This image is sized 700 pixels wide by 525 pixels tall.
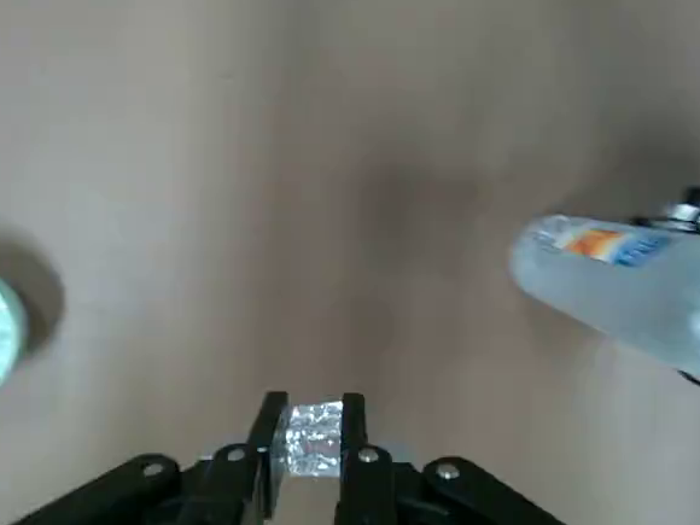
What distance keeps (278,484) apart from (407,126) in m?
0.383

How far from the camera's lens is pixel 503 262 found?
48.1 centimetres

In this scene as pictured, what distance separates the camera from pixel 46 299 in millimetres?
439

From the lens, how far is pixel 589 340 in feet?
1.651

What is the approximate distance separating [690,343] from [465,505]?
0.245m

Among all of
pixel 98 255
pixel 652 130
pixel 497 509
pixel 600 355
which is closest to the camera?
pixel 497 509

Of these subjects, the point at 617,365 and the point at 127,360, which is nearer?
the point at 127,360

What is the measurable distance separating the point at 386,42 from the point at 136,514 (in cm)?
43.5

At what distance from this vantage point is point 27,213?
425mm

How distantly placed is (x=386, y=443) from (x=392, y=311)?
14.4 centimetres

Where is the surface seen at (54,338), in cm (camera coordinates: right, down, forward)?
(-28.6, 7.4, 44.5)

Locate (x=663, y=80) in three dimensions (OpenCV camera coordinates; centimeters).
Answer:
(31.1, -18.1, 46.8)

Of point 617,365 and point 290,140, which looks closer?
point 290,140

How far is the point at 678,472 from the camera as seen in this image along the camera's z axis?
21.29 inches

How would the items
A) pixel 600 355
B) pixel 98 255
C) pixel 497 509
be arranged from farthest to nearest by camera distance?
1. pixel 600 355
2. pixel 98 255
3. pixel 497 509

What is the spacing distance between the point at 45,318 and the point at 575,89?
0.560m

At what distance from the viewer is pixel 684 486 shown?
0.545 metres

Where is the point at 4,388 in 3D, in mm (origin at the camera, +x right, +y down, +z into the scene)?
(-339, 123, 447)

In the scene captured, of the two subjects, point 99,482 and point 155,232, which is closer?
point 99,482

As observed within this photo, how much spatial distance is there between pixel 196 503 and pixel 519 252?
43.3cm

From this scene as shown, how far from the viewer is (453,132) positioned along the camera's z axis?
0.456 m

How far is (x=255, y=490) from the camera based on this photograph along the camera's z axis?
4.09 inches

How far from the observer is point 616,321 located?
32.9 cm
